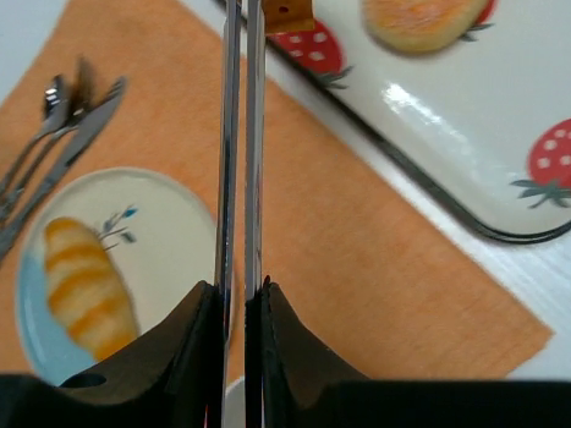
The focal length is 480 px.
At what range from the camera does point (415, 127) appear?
1.132 feet

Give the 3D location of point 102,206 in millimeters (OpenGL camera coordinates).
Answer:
(-156, 7, -400)

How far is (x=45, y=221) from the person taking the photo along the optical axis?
16.28 inches

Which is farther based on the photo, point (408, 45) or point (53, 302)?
point (53, 302)

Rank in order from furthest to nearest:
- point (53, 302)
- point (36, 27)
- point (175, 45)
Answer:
point (36, 27) > point (175, 45) > point (53, 302)

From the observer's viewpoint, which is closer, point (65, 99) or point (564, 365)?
point (564, 365)

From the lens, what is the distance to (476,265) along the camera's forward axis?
30.9cm

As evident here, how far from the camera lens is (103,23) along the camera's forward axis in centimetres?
41.7

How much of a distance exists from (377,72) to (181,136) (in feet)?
0.523

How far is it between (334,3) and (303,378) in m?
0.352

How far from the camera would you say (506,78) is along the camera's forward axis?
0.332m

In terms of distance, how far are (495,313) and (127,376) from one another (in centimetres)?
27.7

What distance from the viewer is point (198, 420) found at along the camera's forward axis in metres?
0.093

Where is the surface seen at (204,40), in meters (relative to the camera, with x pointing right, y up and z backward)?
(-0.065, 0.137, -0.385)

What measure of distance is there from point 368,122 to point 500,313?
0.153 m

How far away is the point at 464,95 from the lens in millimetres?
339

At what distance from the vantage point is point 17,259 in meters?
0.426

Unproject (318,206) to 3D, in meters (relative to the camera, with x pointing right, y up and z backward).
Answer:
(0.023, 0.005, -0.348)

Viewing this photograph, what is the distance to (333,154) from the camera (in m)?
0.346

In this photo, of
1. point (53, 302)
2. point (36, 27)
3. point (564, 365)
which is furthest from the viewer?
point (36, 27)

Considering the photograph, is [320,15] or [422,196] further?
[320,15]

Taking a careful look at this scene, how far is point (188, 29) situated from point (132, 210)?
0.154 meters

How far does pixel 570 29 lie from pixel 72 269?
38.7 cm
